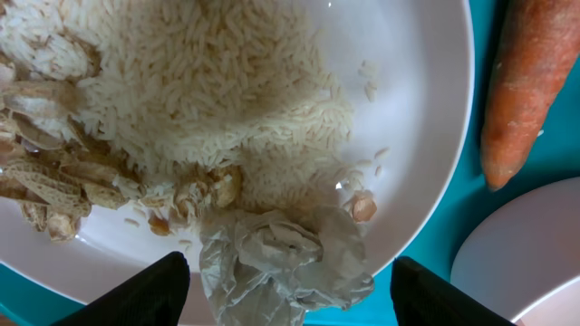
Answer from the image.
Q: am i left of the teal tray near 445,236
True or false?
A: True.
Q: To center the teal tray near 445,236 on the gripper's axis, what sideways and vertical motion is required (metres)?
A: Right 0.075 m, down 0.021 m.
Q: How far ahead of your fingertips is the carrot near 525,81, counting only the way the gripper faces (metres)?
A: 0.020 m.
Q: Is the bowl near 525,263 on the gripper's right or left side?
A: Right.
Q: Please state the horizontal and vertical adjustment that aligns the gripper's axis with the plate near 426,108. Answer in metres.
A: Right 0.047 m, up 0.045 m.
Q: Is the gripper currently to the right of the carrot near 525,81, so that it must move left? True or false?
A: False.
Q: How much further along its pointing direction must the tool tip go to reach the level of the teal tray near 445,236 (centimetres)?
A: 4.0 cm.
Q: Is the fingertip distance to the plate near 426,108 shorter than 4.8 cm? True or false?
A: False.
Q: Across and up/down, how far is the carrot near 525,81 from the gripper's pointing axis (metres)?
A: Right 0.072 m, up 0.056 m.
